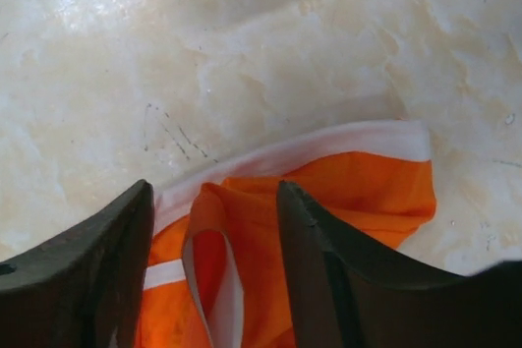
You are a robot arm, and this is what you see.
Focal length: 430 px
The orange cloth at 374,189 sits 18.2 centimeters from the camera.
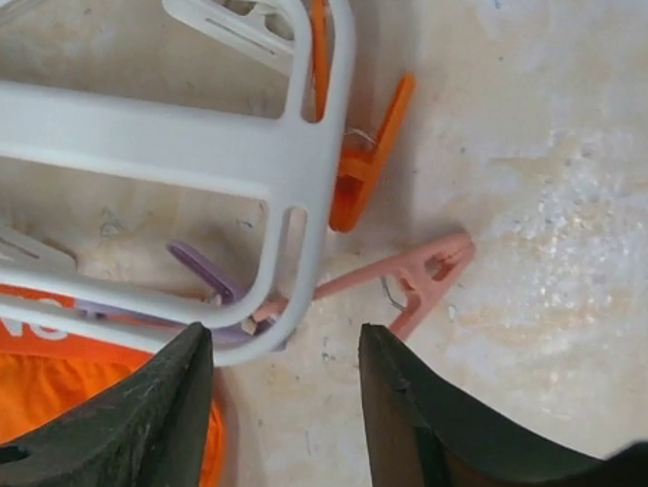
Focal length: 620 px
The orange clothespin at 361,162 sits 20.8 centimeters from the camera.
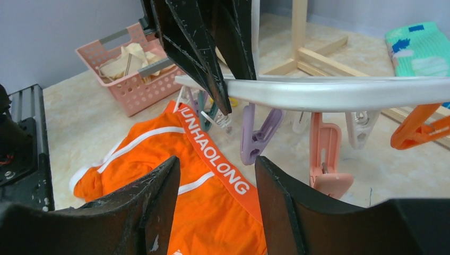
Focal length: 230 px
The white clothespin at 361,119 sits 21.4 centimeters from the camera.
